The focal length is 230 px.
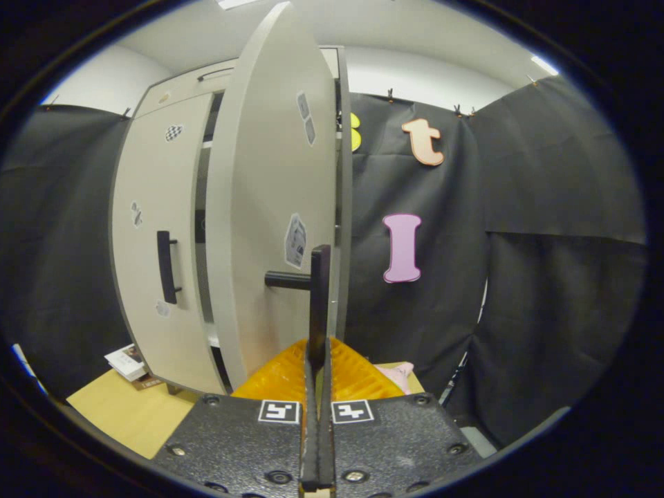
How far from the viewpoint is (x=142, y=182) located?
30.2 cm

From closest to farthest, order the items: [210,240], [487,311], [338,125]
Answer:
[210,240], [338,125], [487,311]

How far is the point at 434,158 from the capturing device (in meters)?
0.87

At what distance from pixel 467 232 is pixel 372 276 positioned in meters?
0.51

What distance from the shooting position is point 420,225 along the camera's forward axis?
0.89m

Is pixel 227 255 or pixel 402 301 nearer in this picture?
pixel 227 255

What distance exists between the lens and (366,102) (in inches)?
33.73

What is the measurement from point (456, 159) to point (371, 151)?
43.2cm

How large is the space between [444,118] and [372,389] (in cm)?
129.5

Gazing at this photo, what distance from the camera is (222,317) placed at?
11.4 centimetres

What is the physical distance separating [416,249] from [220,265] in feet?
2.94

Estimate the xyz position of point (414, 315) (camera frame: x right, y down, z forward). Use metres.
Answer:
(0.385, 0.339, 0.928)

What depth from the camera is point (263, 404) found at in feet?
0.19

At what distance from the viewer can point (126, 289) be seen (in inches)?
12.92

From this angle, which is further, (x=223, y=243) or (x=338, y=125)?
(x=338, y=125)

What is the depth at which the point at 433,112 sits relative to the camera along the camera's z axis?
33.91 inches

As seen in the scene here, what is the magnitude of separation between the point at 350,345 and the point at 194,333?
75.1 cm

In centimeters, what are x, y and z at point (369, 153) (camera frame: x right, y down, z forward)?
(17.0, -46.7, 87.3)

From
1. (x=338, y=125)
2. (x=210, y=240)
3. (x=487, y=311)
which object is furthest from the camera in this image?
(x=487, y=311)

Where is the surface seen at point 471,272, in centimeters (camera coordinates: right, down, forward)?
(66.7, 11.9, 90.1)

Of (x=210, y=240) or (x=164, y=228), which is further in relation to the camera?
(x=164, y=228)

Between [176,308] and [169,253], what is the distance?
0.14m

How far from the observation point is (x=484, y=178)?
0.84 meters
